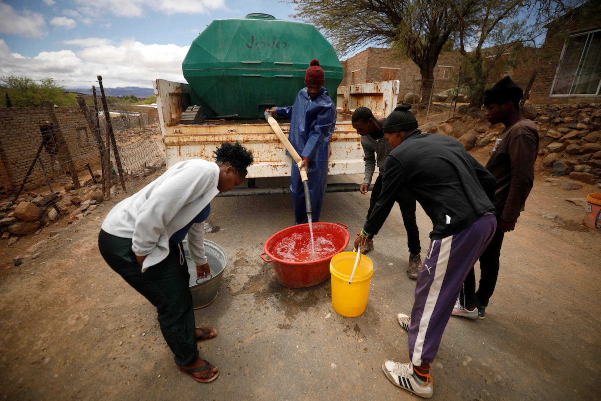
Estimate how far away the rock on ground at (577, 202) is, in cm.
432.4
